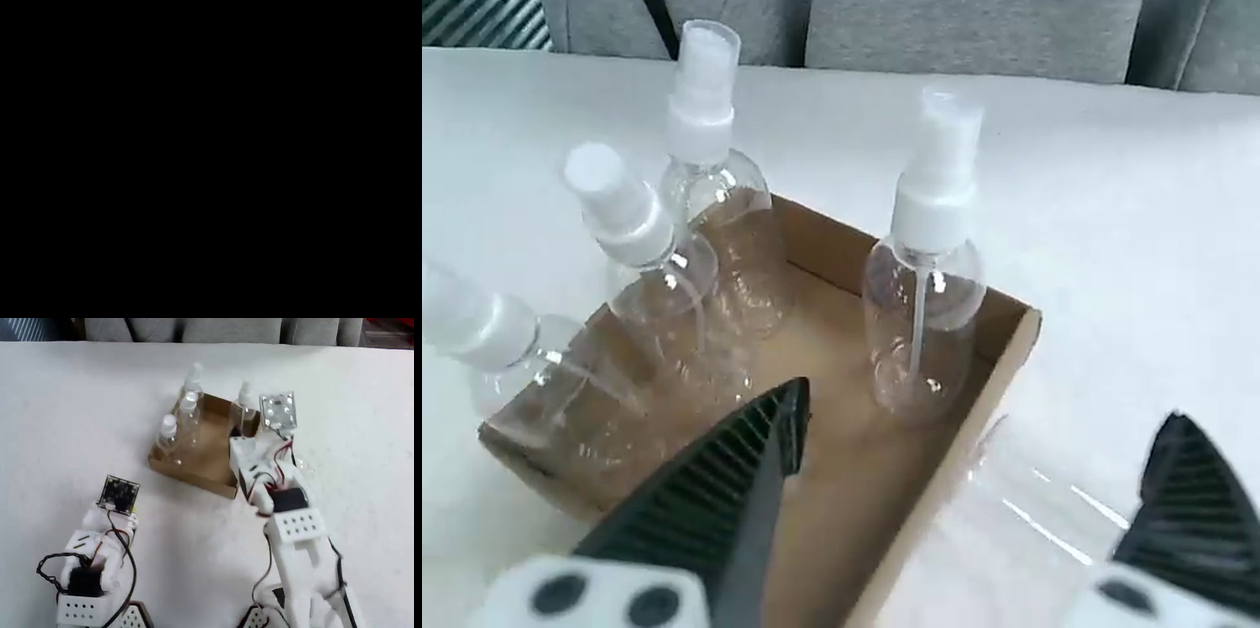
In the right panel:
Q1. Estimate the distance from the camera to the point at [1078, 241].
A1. 329 mm

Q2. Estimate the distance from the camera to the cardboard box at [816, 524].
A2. 254 mm

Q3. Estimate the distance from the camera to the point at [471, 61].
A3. 475 mm

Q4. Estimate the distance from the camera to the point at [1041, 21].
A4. 365 mm

